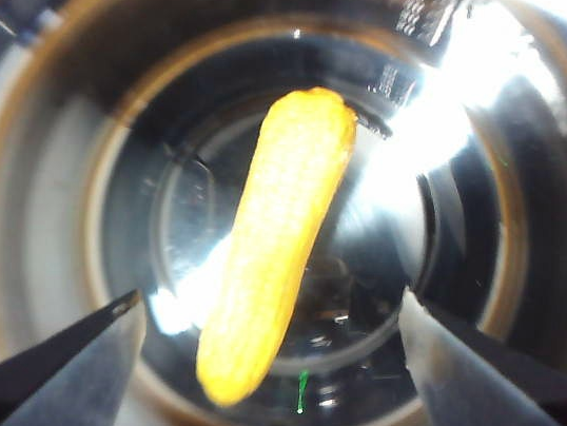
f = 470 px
Estimate how far from the lens the surface at column 256, row 116 is. Tell me briefly.

Estimated at 25.5 cm.

which of the surface at column 123, row 354 and the corn @ column 280, row 237 does the camera see from farther away
Tell me briefly.

The corn @ column 280, row 237 is further away.

Tell me how far it is between the surface at column 256, row 116 and the corn @ column 280, row 237. Tell me briefly.

approx 9.8 cm

Ranking the surface at column 451, row 379 and the surface at column 132, row 15 by distance from the camera, which comes out farther? Tell me briefly.

the surface at column 132, row 15

Can you see whether the surface at column 227, row 146 or the surface at column 276, row 345 is farther from the camera? Tell me briefly.

The surface at column 227, row 146 is farther.

